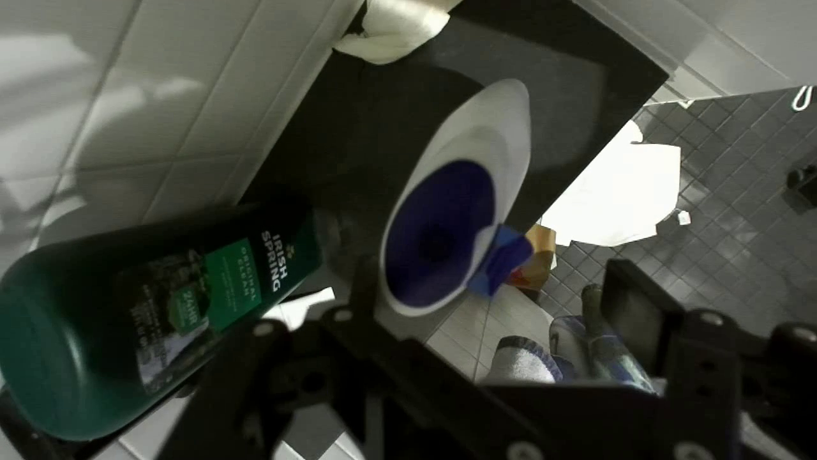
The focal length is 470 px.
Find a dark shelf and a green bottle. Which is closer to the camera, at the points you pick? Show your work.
Dark shelf: pixel (569, 108), depth: about 33.0 cm
Green bottle: pixel (152, 319), depth: about 22.2 cm
Comparison: 22.2 < 33.0
Closer to the camera: green bottle
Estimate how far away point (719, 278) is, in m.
1.22
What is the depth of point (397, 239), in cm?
15.7
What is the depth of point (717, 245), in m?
1.20
